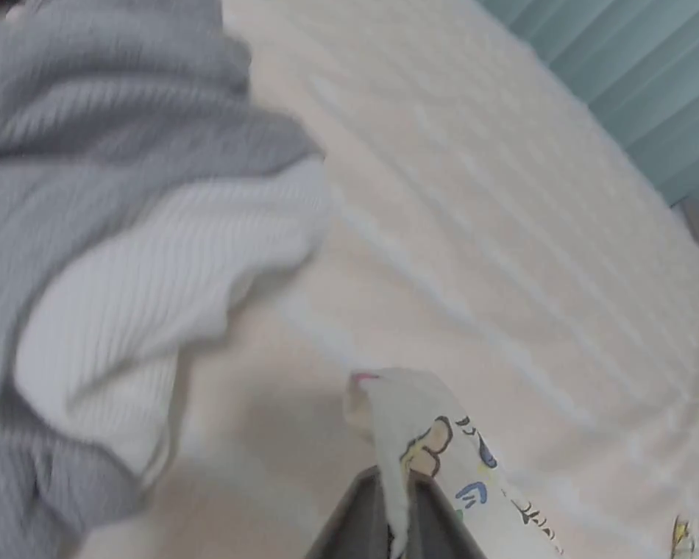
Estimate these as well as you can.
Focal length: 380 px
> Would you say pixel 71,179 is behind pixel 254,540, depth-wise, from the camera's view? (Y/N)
N
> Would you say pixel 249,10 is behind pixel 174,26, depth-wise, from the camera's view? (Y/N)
Y
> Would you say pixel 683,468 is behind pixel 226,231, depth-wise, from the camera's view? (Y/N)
Y
